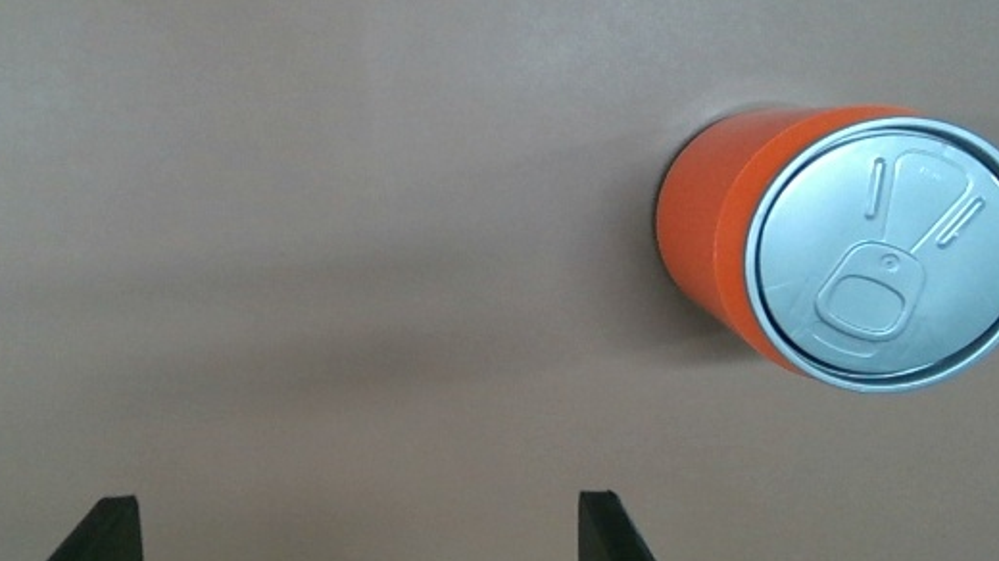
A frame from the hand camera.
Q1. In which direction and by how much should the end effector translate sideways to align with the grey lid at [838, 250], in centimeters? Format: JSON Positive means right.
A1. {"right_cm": 26.9}

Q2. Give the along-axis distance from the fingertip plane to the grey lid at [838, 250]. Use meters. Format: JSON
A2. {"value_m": 0.278}

